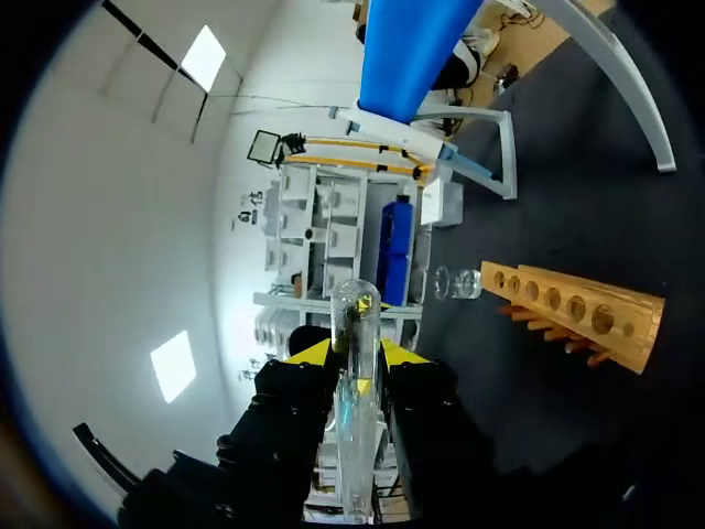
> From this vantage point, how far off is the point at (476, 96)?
1.55 m.
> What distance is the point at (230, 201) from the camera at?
2.29 m.
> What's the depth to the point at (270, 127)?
2.21 m.
